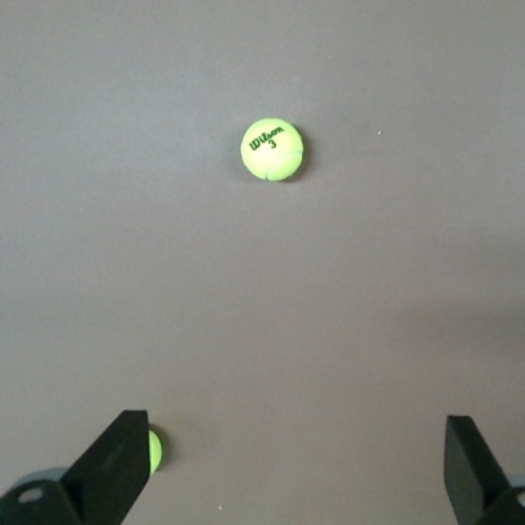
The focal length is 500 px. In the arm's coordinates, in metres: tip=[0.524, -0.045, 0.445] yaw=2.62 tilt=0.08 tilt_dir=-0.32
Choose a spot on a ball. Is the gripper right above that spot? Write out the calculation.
Ball: at (271, 143)
Where the gripper would land: (350, 265)
Error right in the picture: about -0.078 m
Error up in the picture: about 0.142 m
Picture right, in the arm's axes = (cos(yaw), sin(yaw)) = (cos(2.62), sin(2.62)) = (-0.867, 0.498)
Picture up, in the arm's axes = (-sin(yaw), cos(yaw)) = (-0.498, -0.867)
Move = error right * picture right + error up * picture up = -0.078 * (-0.867, 0.498) + 0.142 * (-0.498, -0.867) = (-0.003, -0.162) m
Target = tip + move = (0.524, -0.045) + (-0.003, -0.162) = (0.521, -0.207) m
Length of the move = sqrt((-0.003)^2 + (-0.162)^2) = 0.162 m
Lined up (within 0.02 m)? 0.162 >= 0.02, so no
